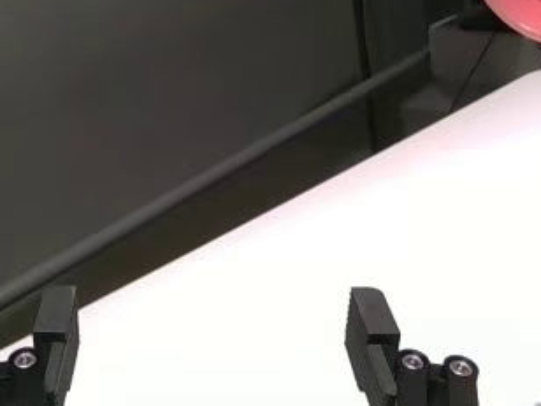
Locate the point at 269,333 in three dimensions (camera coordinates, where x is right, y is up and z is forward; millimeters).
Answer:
(-2, -80, 448)

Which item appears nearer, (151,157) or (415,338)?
(415,338)

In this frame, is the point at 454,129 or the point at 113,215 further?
the point at 113,215

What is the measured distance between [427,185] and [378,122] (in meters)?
1.00

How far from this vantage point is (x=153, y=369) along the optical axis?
426 millimetres

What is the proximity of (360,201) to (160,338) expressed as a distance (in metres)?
0.22

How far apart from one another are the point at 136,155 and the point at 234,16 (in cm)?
31.4

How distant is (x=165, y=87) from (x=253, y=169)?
291 millimetres

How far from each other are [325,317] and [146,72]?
71.4 centimetres

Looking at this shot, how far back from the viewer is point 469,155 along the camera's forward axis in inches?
25.49

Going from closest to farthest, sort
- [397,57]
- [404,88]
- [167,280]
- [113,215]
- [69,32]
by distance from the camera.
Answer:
[167,280] < [69,32] < [113,215] < [404,88] < [397,57]

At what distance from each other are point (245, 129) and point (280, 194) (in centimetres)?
18.4

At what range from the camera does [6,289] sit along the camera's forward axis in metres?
0.76

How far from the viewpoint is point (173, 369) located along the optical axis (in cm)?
42.5

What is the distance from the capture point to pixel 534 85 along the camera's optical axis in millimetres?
792

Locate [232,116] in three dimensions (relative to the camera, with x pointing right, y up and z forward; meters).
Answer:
(-0.070, 0.158, 1.254)

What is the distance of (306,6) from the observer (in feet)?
4.40

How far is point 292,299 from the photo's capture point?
0.48 m

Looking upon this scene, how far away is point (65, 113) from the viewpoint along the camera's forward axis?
0.97 meters

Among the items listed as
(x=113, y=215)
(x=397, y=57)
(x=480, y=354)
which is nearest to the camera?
(x=480, y=354)

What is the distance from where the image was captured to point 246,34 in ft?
4.05

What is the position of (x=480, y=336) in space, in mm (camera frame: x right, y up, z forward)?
(119, -75, 427)

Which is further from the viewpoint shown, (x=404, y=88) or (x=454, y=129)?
(x=404, y=88)
